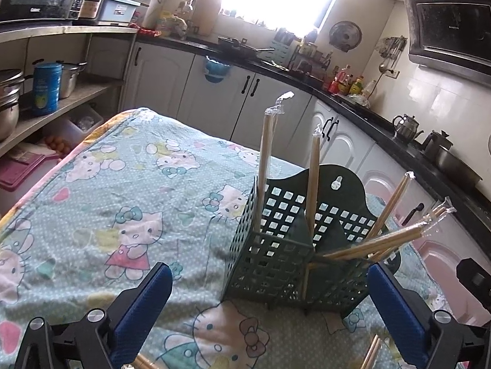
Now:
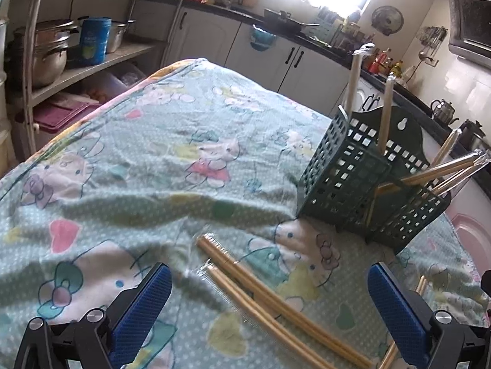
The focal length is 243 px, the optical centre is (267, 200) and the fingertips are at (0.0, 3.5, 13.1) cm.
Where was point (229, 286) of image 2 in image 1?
out of view
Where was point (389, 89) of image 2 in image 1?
[317, 146]
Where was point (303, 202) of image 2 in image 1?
[225, 285]
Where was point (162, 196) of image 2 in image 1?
[81, 299]
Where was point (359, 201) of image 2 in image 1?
[291, 275]
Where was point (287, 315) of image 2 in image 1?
out of view
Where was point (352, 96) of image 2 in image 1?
[267, 158]
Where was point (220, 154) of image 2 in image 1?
[141, 237]
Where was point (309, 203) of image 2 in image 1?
[231, 287]
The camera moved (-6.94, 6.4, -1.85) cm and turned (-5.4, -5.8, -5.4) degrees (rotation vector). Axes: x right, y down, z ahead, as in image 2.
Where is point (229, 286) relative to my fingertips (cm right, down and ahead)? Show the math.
In image 1: out of view, so can't triangulate
Estimated depth: about 18.1 cm
Right of the camera: about -3.0 cm
Down from the camera: about 6.8 cm
Offset = (right, down, depth) - fingertips = (-3.0, 6.8, 18.1) - (0.0, 3.5, 13.1) = (-3.0, 3.3, 5.0) cm
Between the fingers? no
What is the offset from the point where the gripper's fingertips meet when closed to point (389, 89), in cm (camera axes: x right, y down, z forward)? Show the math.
In image 1: (317, 146)
Lens distortion: too large to triangulate
Estimated depth: about 24.5 cm
Right of the camera: about 14.7 cm
Down from the camera: about -13.4 cm
Offset = (right, down, depth) - fingertips = (14.7, -13.4, 24.5) - (0.0, 3.5, 13.1) = (14.7, -16.9, 11.4) cm
Between the fingers? no
